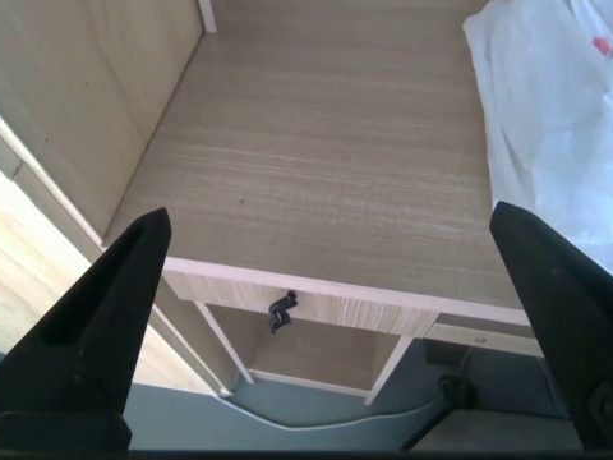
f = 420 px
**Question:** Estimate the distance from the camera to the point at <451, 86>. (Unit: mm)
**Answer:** 492 millimetres from the camera.

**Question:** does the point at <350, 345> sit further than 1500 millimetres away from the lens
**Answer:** No

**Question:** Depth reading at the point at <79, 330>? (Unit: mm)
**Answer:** About 84 millimetres from the camera.

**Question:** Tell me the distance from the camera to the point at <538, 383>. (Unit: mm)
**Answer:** Maybe 1005 millimetres.

